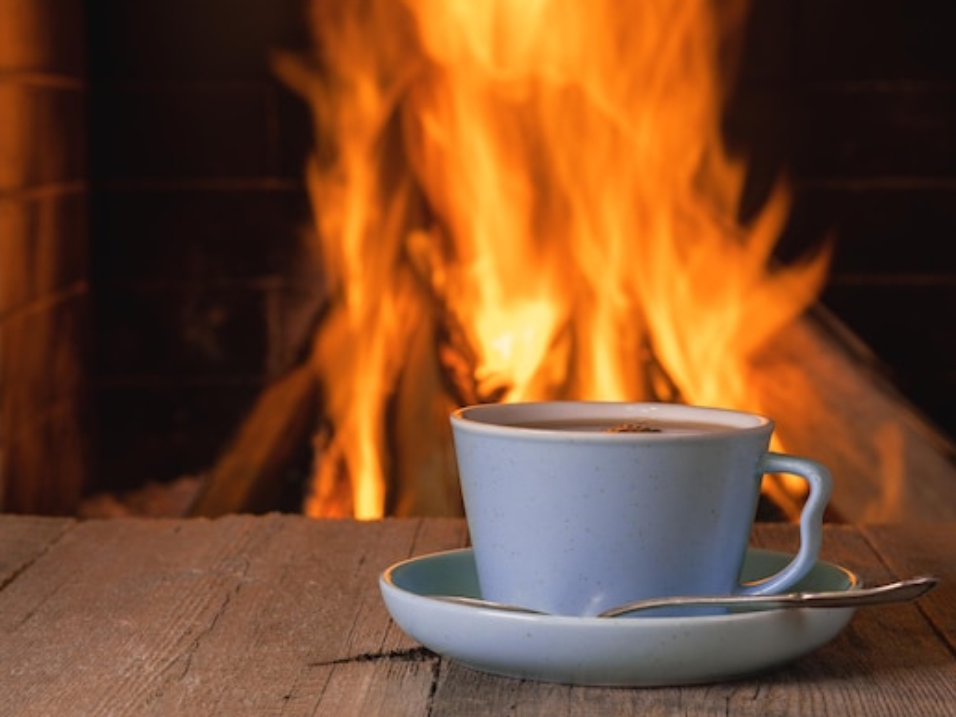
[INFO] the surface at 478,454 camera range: 728 mm
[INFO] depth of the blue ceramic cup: 711 mm
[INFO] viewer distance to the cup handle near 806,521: 738 mm
